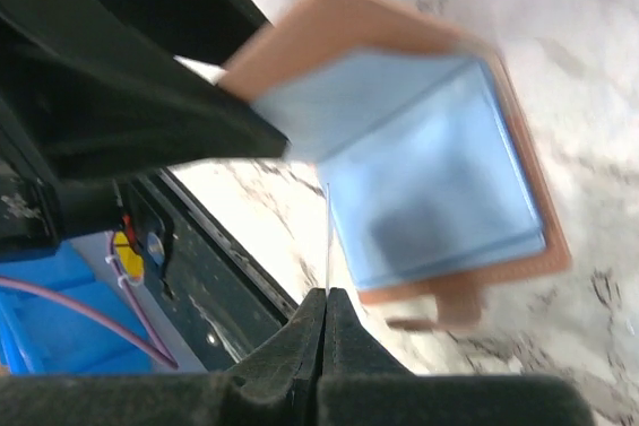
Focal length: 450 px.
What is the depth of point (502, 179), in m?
0.156
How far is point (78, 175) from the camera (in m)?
0.145
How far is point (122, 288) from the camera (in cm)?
50.4
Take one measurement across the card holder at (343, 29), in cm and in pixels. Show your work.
Physical span ≈ 9.3 cm
Edges: (332, 198), (509, 82)
Span in the image = √((509 - 332)² + (198 - 82)²) = 212 px
